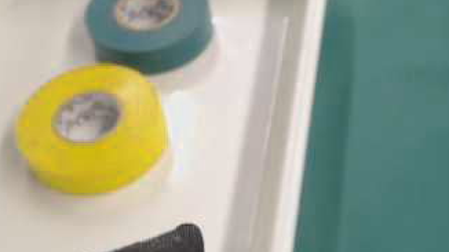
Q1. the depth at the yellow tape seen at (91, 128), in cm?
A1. 46.3

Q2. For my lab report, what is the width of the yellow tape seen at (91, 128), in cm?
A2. 7.4

